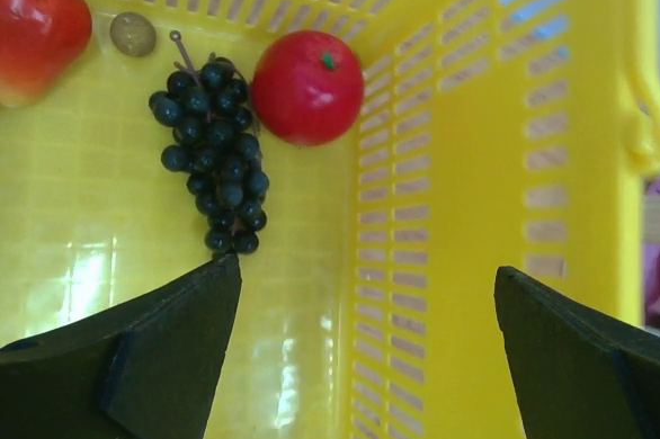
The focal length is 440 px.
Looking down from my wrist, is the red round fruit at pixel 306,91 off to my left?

Yes.

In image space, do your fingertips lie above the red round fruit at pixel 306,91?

No.

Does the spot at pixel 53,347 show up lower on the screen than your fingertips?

Yes.

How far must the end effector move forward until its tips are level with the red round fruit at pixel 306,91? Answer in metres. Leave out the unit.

0.167

